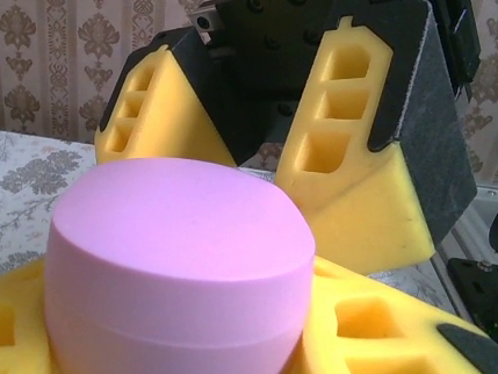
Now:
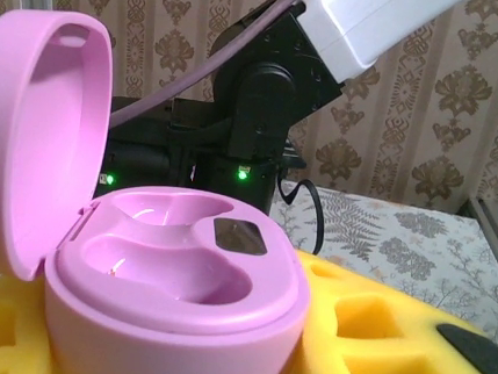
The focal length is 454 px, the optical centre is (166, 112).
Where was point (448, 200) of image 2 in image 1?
hidden
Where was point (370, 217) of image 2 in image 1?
hidden
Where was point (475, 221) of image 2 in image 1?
hidden
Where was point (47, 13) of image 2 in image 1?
moved
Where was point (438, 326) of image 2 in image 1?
on the gripper
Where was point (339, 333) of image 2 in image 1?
on the gripper
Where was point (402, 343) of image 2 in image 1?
on the gripper
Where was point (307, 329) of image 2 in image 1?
on the gripper
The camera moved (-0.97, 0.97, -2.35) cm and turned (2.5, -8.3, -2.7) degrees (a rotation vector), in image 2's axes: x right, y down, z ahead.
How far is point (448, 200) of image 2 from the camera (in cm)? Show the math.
Match in image 1: hidden, so can't triangulate
Depth by eye ~ 66.6 cm
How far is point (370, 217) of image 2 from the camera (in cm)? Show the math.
Match in image 1: hidden, so can't triangulate
Depth by eye ~ 59.3 cm
